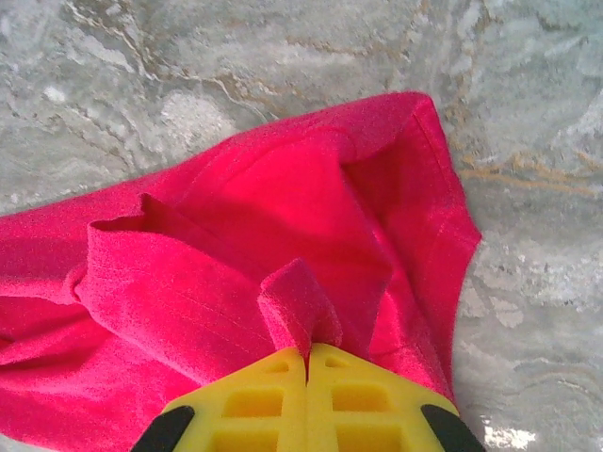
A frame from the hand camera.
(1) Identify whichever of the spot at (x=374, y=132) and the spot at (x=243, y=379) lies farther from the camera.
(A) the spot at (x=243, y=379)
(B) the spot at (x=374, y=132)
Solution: B
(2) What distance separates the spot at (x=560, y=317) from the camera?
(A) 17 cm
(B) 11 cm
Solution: A
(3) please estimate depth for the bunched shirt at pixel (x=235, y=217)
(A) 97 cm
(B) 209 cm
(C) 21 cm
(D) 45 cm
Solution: C
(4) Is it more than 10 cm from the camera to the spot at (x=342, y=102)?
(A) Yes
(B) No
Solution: A
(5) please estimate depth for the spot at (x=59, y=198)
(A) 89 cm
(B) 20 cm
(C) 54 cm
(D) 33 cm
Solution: D
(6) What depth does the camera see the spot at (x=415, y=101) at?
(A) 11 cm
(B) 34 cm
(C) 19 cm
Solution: C
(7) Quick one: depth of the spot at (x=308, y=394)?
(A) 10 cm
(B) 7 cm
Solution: B
